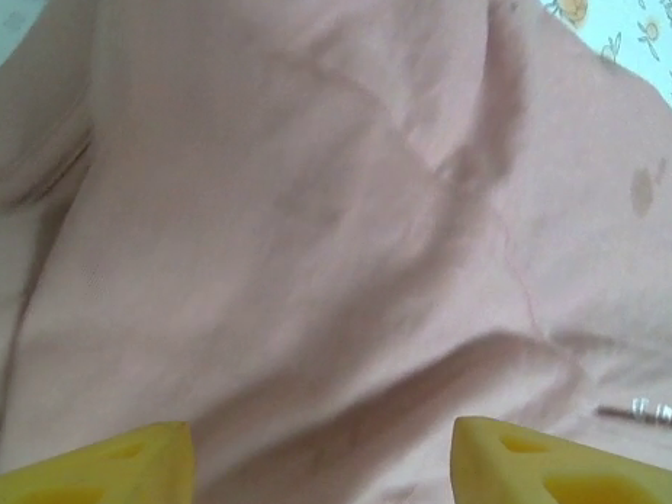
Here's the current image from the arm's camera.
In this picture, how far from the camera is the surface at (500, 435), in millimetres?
Its depth is about 83 mm.
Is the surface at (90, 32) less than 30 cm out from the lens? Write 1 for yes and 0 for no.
1
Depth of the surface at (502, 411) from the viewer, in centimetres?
22 cm.
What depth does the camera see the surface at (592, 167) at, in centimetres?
It's about 25 cm away.
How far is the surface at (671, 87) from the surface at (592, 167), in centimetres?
About 7 cm apart.
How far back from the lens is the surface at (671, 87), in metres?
Its depth is about 0.28 m.
